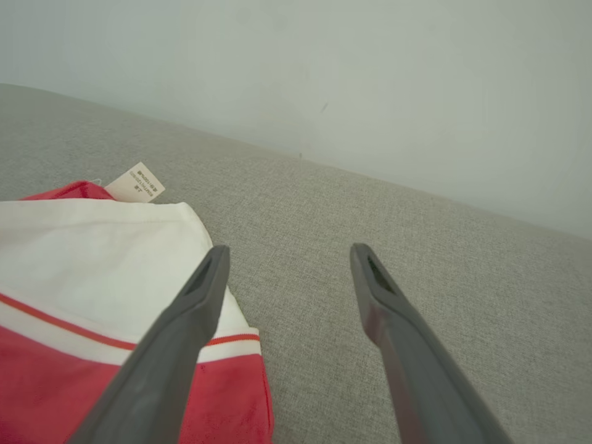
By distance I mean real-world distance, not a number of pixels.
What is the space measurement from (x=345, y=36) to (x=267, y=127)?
0.178m

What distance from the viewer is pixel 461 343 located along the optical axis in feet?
0.590

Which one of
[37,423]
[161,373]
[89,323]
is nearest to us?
[161,373]

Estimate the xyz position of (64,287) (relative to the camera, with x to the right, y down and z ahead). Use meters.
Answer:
(-0.127, 0.036, 0.162)

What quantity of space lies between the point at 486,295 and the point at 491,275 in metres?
0.023

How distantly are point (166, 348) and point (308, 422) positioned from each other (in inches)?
4.29

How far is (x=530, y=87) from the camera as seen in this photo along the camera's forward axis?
363mm

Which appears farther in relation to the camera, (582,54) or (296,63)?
(296,63)

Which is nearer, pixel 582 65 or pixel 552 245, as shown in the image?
pixel 552 245

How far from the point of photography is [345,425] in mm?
143

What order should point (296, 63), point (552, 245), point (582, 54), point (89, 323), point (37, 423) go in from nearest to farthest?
point (37, 423) < point (89, 323) < point (552, 245) < point (582, 54) < point (296, 63)

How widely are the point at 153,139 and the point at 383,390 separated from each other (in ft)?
1.081

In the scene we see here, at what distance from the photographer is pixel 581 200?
40.8 centimetres

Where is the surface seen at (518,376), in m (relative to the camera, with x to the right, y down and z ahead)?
(0.132, 0.091, 0.167)

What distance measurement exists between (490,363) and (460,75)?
0.352 metres

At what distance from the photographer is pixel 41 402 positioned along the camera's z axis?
0.414 ft

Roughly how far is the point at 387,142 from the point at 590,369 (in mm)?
360

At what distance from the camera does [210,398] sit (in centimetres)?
13.9

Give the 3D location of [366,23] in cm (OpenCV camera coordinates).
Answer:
(8.8, -24.6, 38.8)

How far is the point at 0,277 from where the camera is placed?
0.503 feet

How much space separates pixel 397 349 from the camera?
7.2cm

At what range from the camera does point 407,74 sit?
0.403m

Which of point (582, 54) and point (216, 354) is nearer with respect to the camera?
point (216, 354)
